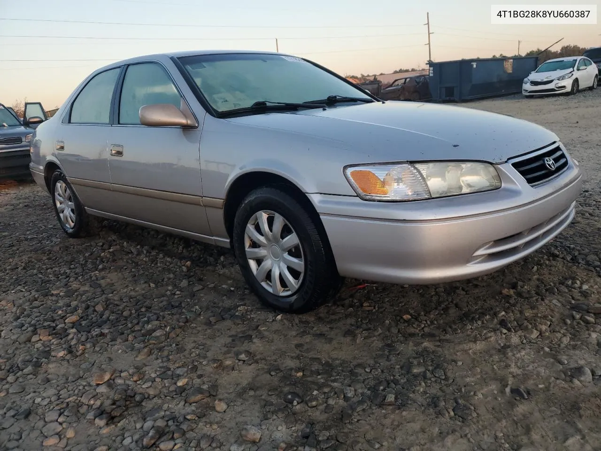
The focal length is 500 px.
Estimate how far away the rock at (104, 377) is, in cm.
236.7
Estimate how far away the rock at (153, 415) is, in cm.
206.4
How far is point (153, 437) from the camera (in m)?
1.920
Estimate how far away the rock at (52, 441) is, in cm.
195.6
